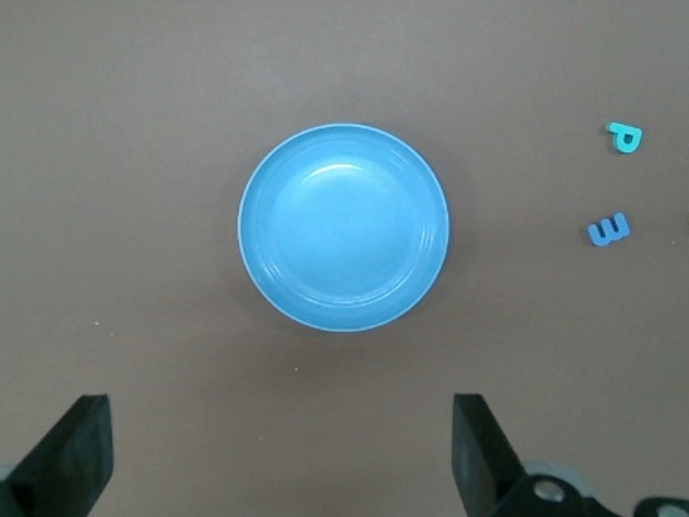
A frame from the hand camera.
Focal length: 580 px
gripper centering move for the blue plate near (x=343, y=212): Right 3.2 cm; up 0.4 cm.
the blue plate near (x=343, y=212) ahead of fingertips along the gripper's axis: 39.6 cm.
